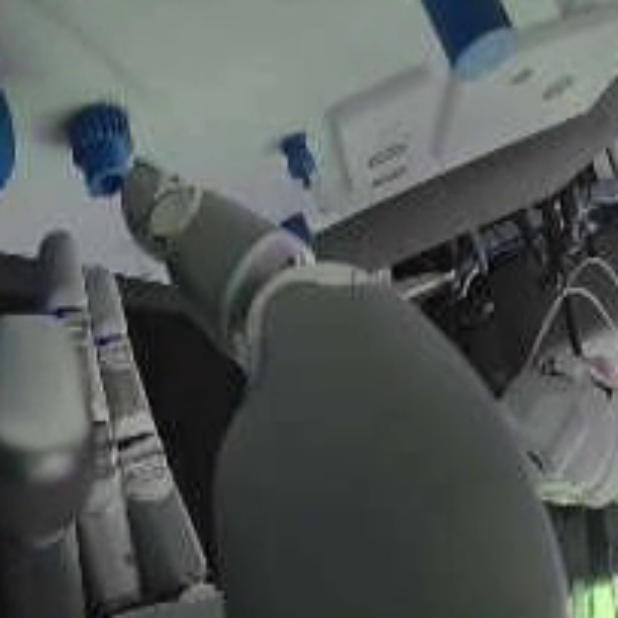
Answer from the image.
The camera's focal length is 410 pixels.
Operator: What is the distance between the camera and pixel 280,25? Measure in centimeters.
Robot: About 13.0 centimeters
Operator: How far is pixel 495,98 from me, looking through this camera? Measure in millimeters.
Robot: About 230 millimeters
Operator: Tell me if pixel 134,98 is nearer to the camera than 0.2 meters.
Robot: Yes
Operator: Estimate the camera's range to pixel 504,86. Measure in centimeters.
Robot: About 21.9 centimeters
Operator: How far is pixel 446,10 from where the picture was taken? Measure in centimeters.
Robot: About 8.6 centimeters
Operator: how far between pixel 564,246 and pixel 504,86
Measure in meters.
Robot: About 0.654 meters
